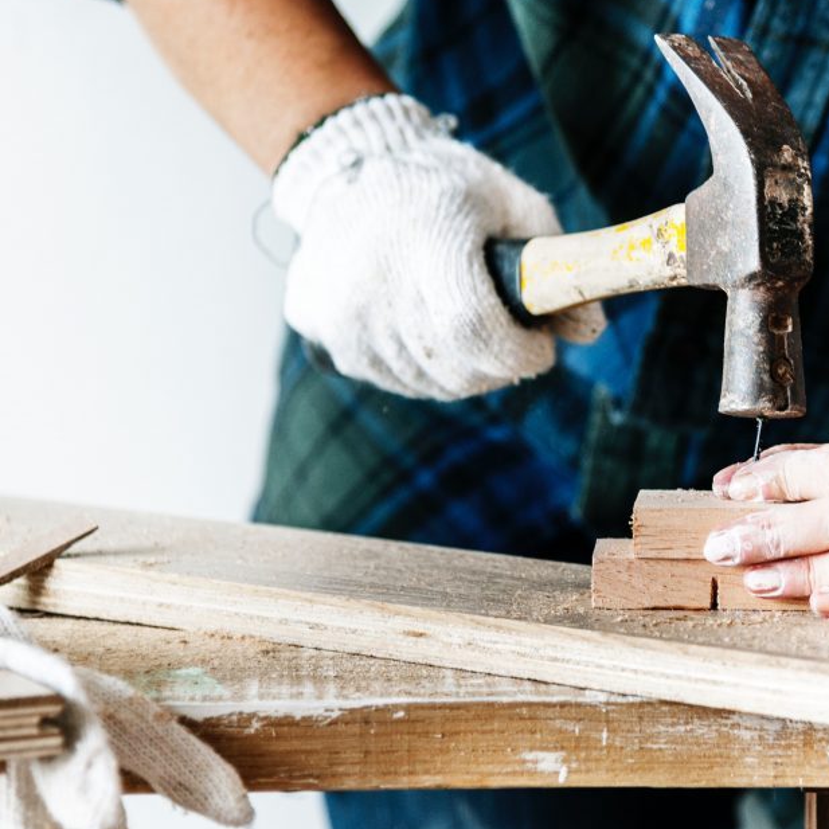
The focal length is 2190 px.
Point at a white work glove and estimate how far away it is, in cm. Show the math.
Position in the image: (410, 253)
Endpoints: (319, 126), (504, 384)
Apparent size = sqrt((504 - 319)^2 + (384 - 126)^2) = 317 px
Actual size ≈ 12.4 cm
Depth = focal length * actual size / apparent size = 2190 * 12.4 / 317 = 85.7 cm
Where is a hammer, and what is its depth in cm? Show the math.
Position in the image: (704, 235)
Endpoints: (718, 407), (763, 69)
Apparent size = sqrt((763 - 718)^2 + (407 - 69)^2) = 341 px
Actual size ≈ 11.1 cm
Depth = focal length * actual size / apparent size = 2190 * 11.1 / 341 = 71.3 cm
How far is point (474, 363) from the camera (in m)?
0.857
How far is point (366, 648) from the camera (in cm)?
70.3
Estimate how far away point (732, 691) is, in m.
0.646
